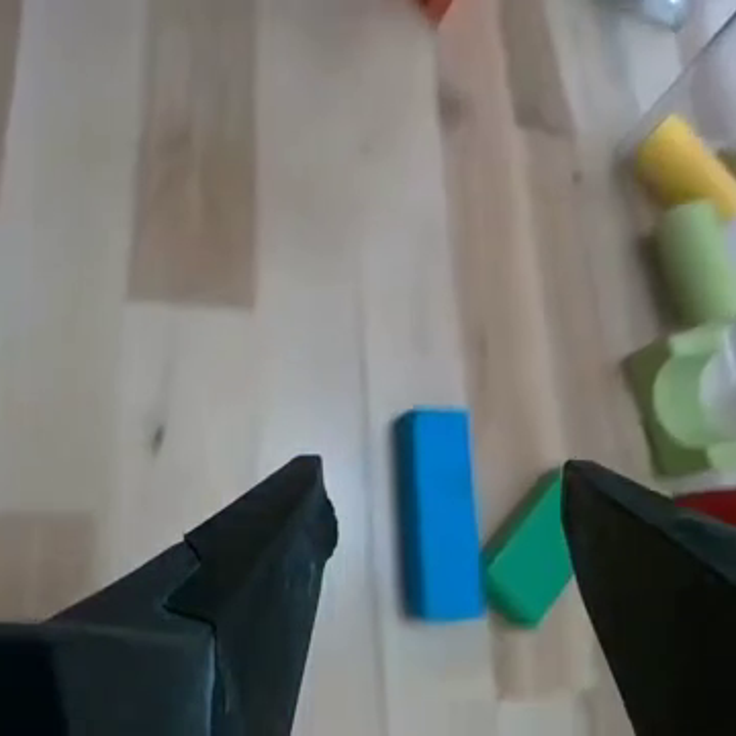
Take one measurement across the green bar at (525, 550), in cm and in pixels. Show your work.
Actual span ≈ 4.7 cm
Edge pixels: (519, 502), (535, 628)
Span in pixels = sqrt((535 - 519)^2 + (628 - 502)^2) = 127 px
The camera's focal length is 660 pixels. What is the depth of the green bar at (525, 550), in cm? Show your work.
Distance from the camera = focal length * actual span / span in pixels = 660 * 4.7 / 127 = 24.4 cm
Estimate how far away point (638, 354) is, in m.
0.308
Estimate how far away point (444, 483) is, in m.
0.242
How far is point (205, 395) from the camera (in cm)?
23.3
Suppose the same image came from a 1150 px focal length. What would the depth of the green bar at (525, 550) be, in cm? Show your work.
Distance from the camera = focal length * actual span / span in pixels = 1150 * 4.7 / 127 = 42.6 cm
